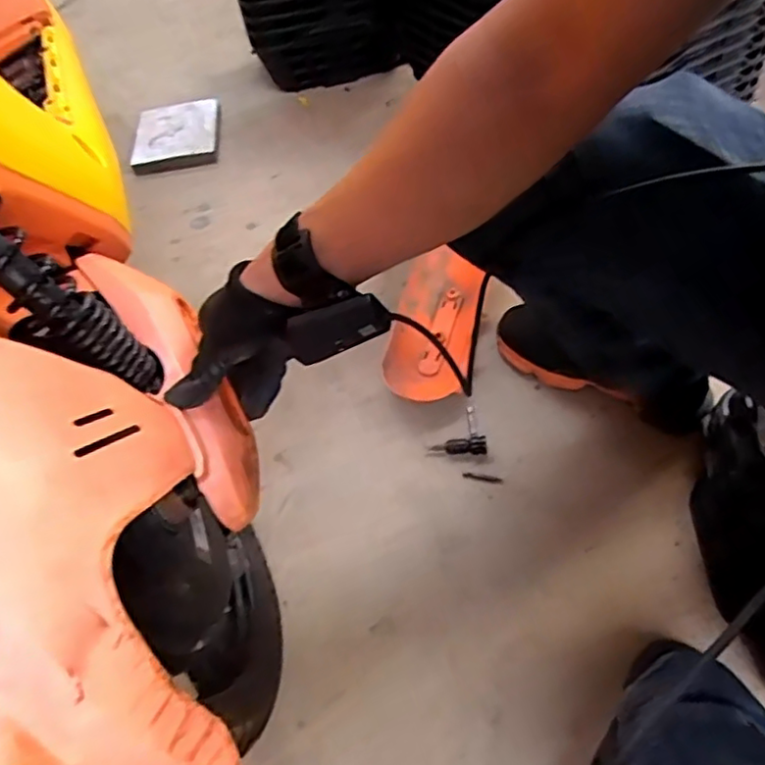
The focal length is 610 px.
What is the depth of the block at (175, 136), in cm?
122.1
